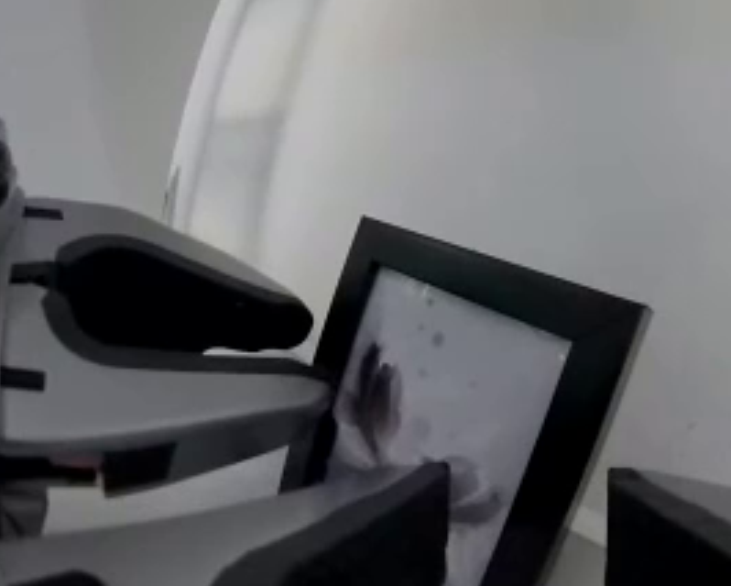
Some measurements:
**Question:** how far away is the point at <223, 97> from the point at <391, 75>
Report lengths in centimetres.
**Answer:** ~35.7 cm

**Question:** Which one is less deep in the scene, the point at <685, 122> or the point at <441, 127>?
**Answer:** the point at <685, 122>

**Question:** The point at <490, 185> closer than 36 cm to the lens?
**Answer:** yes

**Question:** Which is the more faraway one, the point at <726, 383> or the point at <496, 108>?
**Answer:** the point at <496, 108>

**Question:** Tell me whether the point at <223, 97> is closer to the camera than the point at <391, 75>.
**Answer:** no

